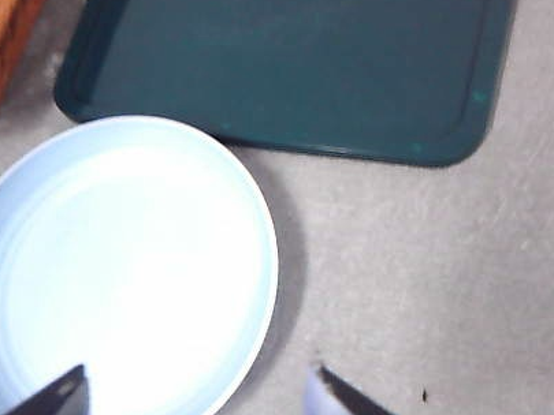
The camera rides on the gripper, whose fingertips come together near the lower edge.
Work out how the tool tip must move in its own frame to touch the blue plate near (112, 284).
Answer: left 5.0cm, down 7.1cm, forward 22.6cm
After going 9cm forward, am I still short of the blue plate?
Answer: yes
